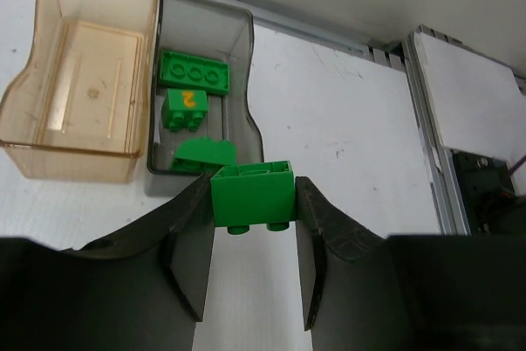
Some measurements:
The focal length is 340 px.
the tan container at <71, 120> L-R distance from jaws (cm): left 15.1
the green brick at <184, 106> L-R distance from jaws (cm): left 6.2
the small green block at <252, 194> from gripper fingertips (cm): 2.0
